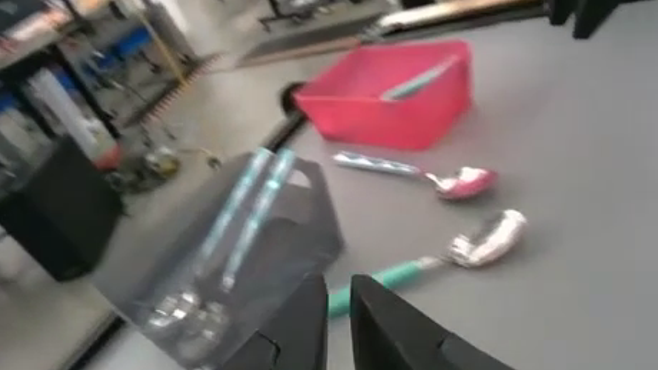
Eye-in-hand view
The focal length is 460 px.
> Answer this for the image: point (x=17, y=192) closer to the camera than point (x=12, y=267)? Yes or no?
yes
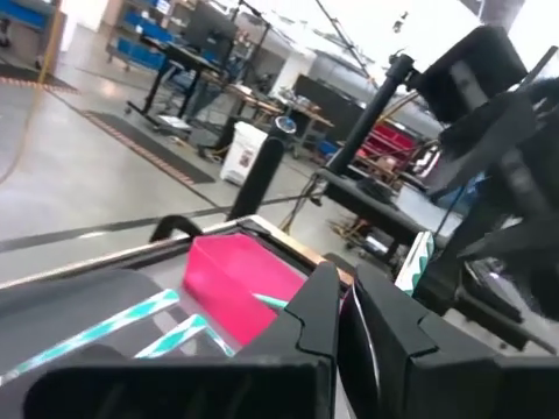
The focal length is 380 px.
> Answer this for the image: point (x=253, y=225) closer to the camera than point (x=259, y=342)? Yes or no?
no
